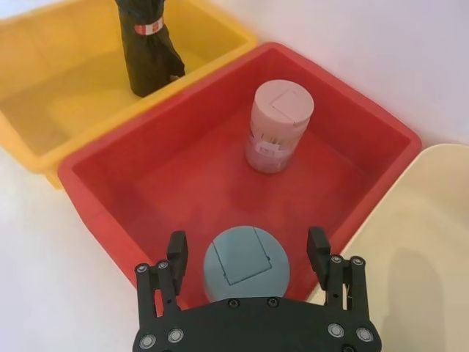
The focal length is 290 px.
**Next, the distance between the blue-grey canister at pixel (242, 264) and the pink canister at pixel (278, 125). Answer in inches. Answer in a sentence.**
As the crow flies, the blue-grey canister at pixel (242, 264) to the pink canister at pixel (278, 125) is 4.5 in.

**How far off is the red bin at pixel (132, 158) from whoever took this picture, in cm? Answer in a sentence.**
Relative to the camera, the red bin at pixel (132, 158) sits at a depth of 24.1 cm.

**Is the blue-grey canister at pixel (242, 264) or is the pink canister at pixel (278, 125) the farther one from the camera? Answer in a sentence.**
Of the blue-grey canister at pixel (242, 264) and the pink canister at pixel (278, 125), the one with the larger depth is the pink canister.

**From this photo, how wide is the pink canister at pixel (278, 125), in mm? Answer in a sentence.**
From the image, the width of the pink canister at pixel (278, 125) is estimated at 45 mm.

